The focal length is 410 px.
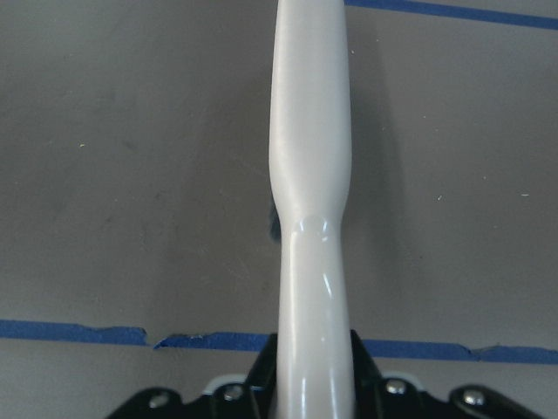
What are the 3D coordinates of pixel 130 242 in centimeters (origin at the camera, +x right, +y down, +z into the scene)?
(-8.9, 1.8, 24.0)

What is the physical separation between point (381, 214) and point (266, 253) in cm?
7.7

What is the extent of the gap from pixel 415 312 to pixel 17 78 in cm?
28.7

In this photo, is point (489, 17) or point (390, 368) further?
point (489, 17)

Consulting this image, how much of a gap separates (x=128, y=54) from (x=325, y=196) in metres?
0.187

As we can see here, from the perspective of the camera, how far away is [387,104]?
10.68 inches

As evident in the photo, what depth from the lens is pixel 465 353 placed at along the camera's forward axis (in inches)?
9.47

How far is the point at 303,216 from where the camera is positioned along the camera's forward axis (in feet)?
0.495

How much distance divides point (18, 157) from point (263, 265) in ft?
0.534

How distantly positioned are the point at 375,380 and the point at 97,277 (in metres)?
0.179

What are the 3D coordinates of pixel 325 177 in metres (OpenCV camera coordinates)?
(0.018, -0.013, 0.157)

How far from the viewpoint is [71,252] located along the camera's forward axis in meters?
0.236

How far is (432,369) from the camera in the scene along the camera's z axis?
0.237 meters

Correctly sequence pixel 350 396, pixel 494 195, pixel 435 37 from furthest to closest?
pixel 435 37
pixel 494 195
pixel 350 396

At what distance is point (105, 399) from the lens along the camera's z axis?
221 mm

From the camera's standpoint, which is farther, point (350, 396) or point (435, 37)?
point (435, 37)

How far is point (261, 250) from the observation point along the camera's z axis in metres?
0.244

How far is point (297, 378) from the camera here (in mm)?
127

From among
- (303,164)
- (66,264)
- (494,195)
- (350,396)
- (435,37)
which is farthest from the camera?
(435,37)

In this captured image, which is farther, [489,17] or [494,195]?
[489,17]

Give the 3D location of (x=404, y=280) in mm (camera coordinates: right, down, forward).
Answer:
(76, 42, 247)

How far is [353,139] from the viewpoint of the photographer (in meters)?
0.264

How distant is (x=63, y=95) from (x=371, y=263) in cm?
22.0
